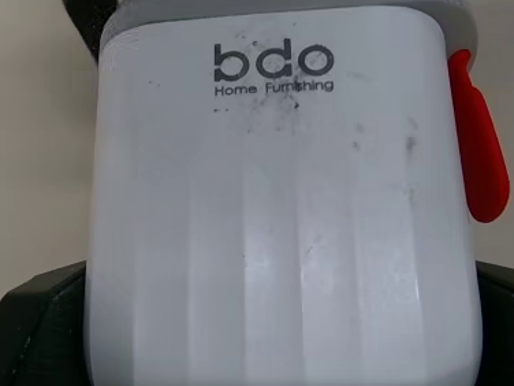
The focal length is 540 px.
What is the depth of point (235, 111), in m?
0.081
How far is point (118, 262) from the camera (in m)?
0.077
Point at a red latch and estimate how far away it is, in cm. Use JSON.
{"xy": [480, 151], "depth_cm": 9.7}
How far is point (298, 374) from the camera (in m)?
0.069
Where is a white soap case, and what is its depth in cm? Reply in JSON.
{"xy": [280, 232], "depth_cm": 7.4}
